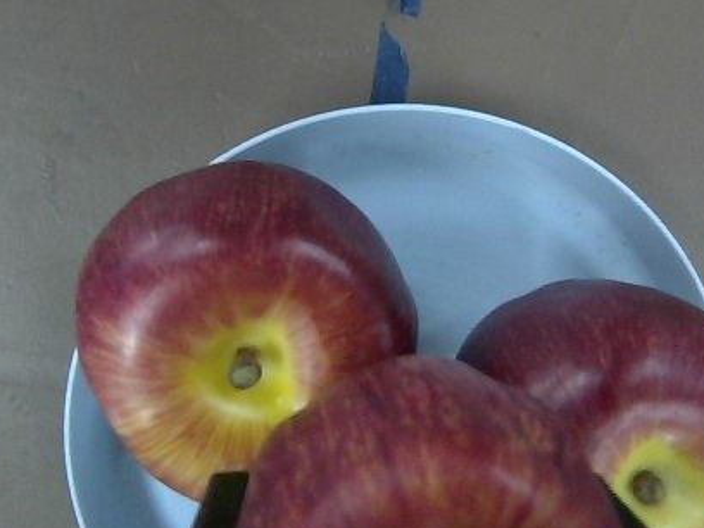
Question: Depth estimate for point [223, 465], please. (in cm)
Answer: 16.8 centimetres.

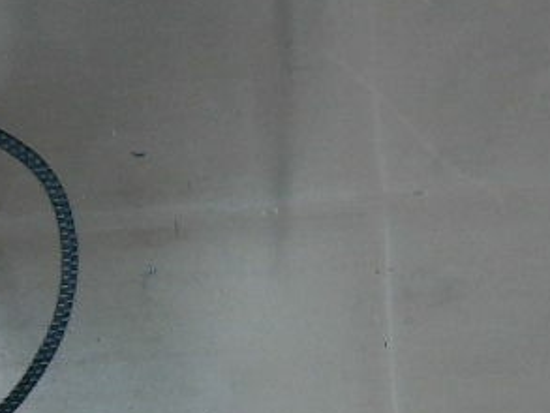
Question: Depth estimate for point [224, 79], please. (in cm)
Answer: 43.5 centimetres.

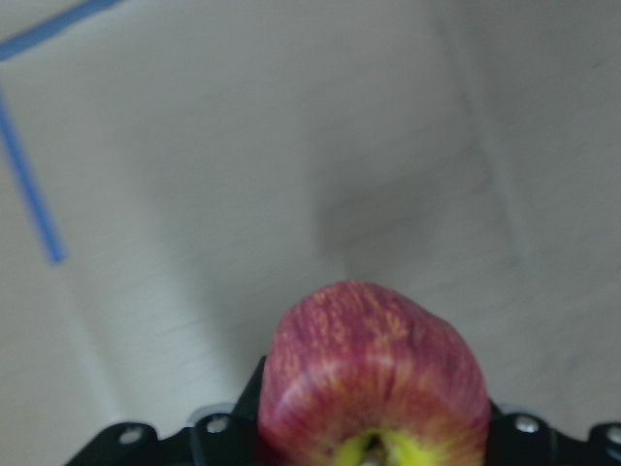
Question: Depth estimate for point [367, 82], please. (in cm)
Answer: 21.0 centimetres.

